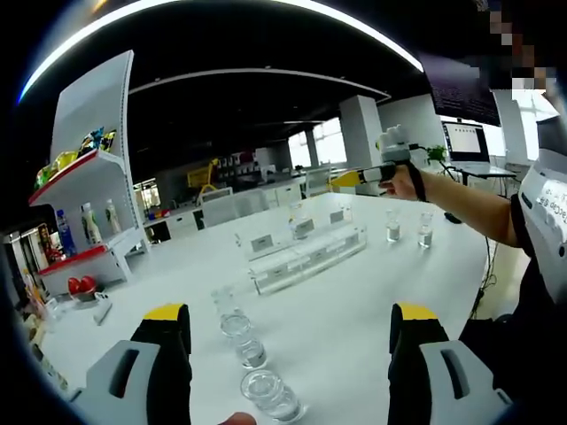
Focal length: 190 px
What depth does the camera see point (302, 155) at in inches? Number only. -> 222.3
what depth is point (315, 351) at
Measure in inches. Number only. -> 8.9
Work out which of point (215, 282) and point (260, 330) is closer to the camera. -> point (260, 330)
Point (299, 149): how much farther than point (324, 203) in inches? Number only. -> 173.7
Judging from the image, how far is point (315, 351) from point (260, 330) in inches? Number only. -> 4.4
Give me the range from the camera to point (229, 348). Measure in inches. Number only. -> 9.8
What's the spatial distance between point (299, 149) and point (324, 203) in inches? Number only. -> 190.7
